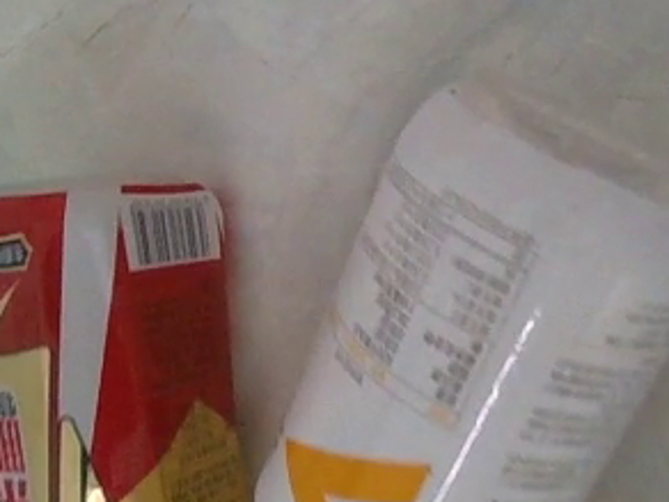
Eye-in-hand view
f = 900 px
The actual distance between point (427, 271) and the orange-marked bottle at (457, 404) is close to 24 mm.
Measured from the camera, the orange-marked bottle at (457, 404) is 159 mm away.
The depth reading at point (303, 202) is 252 mm.
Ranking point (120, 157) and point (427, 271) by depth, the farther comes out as point (120, 157).
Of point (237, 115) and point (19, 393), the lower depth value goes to point (19, 393).
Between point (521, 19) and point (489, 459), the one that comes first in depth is point (489, 459).
